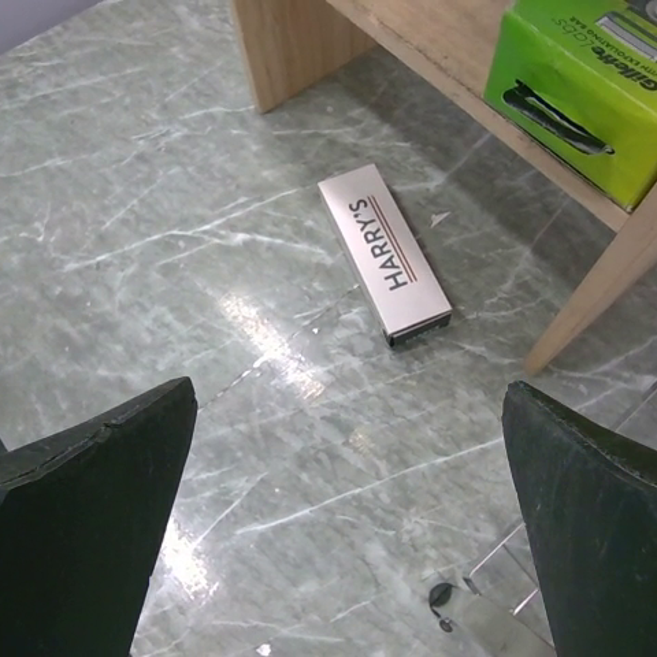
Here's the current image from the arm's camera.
Question: What distance is the box at pixel (609, 81) from the robot's fingertips?
Answer: 7.1 in

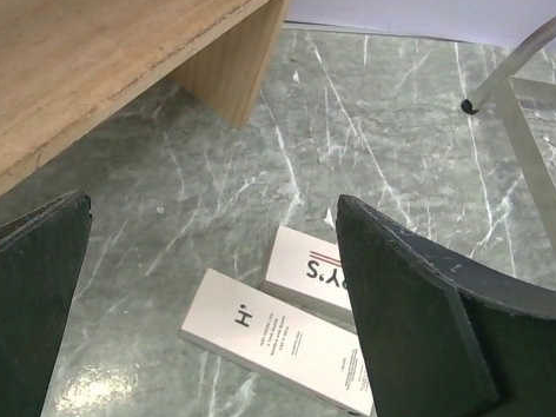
Question: What distance is the white box at pixel (288, 345) from the robot's fingertips?
Answer: 10.8 in

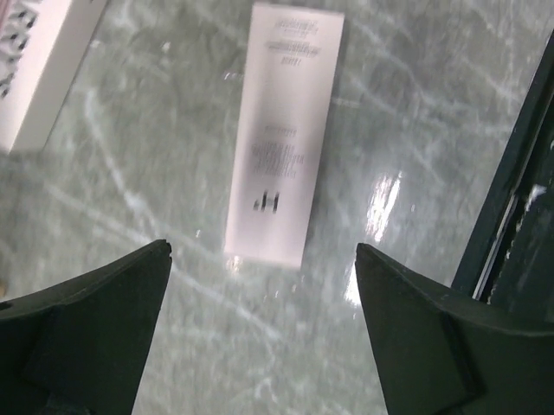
Question: What distance is the white box at pixel (45, 34) from the robot's fingertips?
Answer: 8.3 in

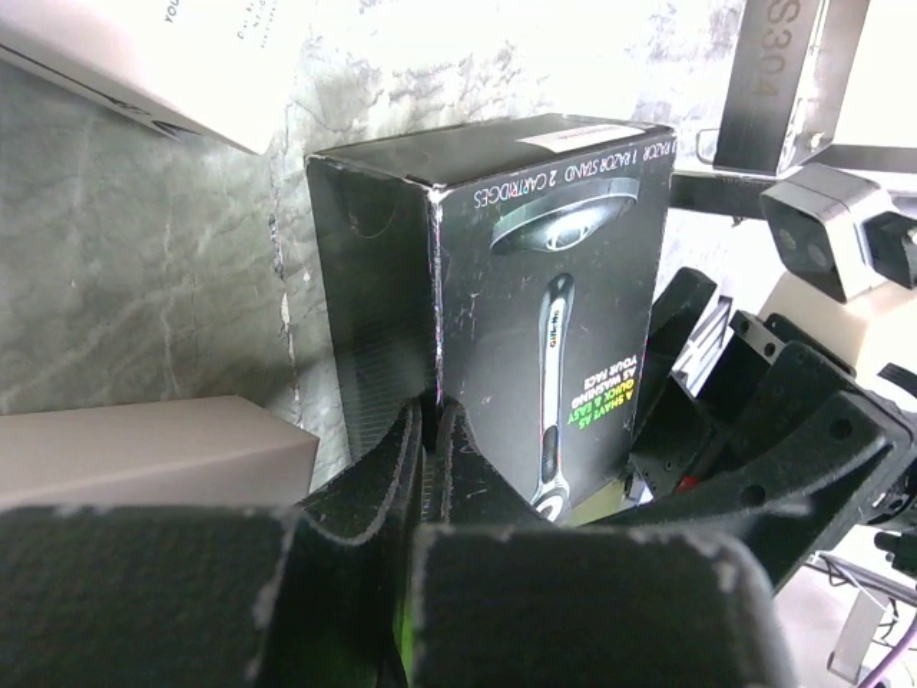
Question: What distance is the white box at pixel (202, 452) from the robot's fingertips?
Answer: 2.3 in

